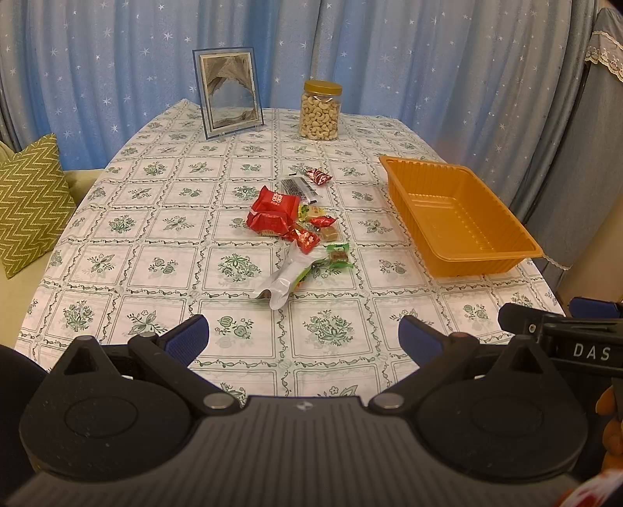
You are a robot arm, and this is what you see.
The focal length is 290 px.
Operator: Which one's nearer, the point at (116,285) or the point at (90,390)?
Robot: the point at (90,390)
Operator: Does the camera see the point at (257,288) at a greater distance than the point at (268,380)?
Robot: yes
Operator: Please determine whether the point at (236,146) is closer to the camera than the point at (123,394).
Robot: no
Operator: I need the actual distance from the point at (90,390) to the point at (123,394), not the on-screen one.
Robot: approx. 1.0 cm
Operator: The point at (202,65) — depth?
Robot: approx. 52.8 cm
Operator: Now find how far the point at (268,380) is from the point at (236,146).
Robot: approx. 51.5 cm
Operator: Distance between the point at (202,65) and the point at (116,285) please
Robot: approx. 50.3 cm
